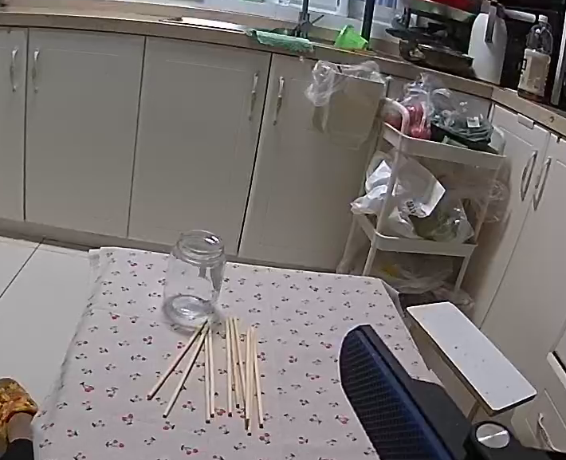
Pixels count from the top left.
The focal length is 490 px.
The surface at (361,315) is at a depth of eighty-three centimetres.
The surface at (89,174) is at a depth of one hundred forty-eight centimetres.
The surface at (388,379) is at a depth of ten centimetres.
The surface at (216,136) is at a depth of one hundred forty-seven centimetres.
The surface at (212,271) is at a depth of sixty-nine centimetres.
